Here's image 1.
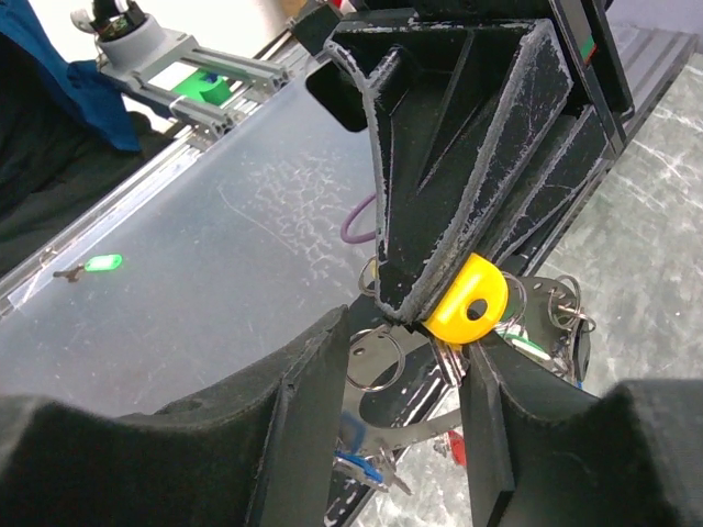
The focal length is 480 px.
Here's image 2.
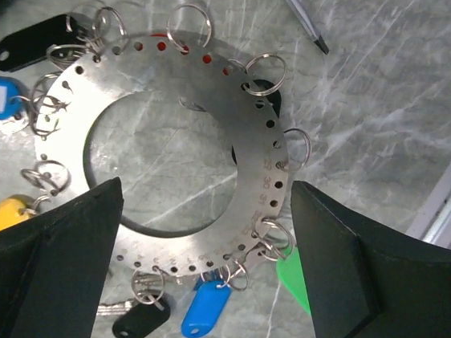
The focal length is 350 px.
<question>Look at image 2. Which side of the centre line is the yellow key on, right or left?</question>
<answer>Left.</answer>
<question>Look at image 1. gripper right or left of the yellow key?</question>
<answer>Left.</answer>
